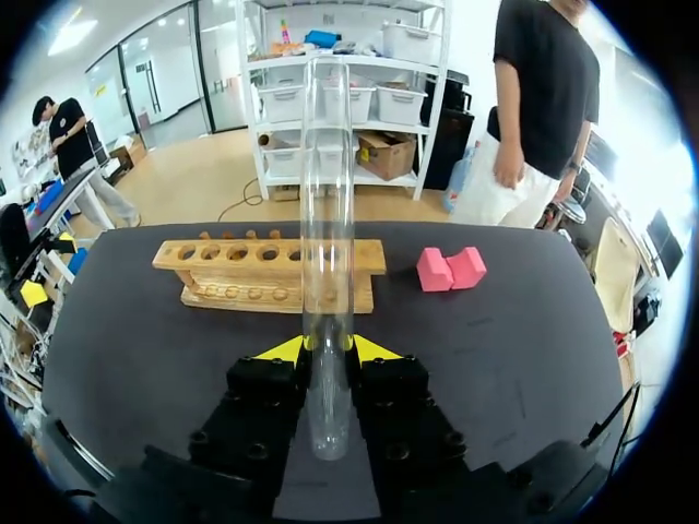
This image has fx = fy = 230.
distance from camera to the spot at pixel <202, 393> (centimeters): 18.4
the spot at pixel <369, 112> or the spot at pixel <412, 182> farther away: spot at pixel <412, 182>
distance from camera to the spot at pixel <476, 240> (centimeters): 34.0
depth to the spot at pixel <211, 186> (centimeters): 183.9
the spot at pixel <299, 106> depth (from camera) (centimeters): 112.8
